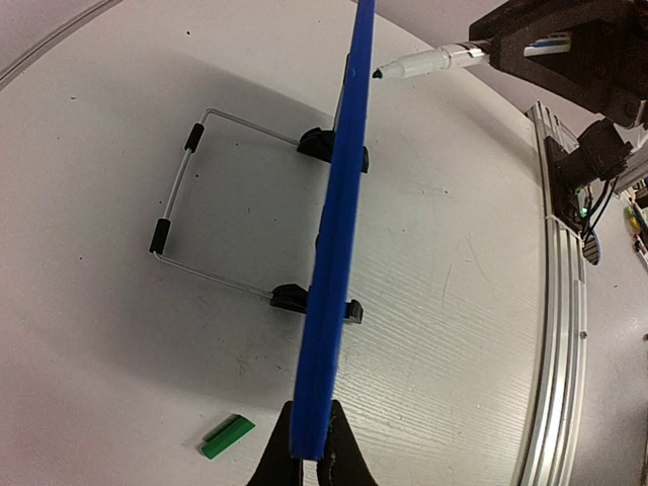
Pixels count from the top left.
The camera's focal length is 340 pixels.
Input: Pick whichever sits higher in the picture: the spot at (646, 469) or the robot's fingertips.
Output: the robot's fingertips
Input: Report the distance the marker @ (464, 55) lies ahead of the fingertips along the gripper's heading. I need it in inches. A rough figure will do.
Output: about 3 inches
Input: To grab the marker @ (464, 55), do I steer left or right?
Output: right
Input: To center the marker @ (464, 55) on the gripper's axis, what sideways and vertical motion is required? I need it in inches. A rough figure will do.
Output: right 2 inches and up 4 inches
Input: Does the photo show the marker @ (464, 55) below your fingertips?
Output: no
